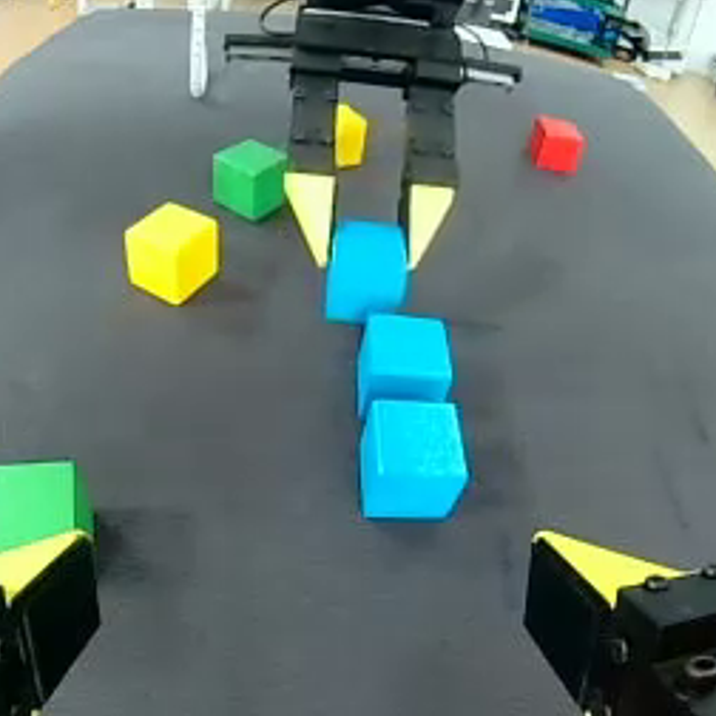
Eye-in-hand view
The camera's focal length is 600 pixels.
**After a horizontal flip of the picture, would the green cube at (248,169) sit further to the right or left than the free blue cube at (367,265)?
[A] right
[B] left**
[A] right

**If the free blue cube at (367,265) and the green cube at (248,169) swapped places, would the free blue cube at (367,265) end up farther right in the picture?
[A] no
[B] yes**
[A] no

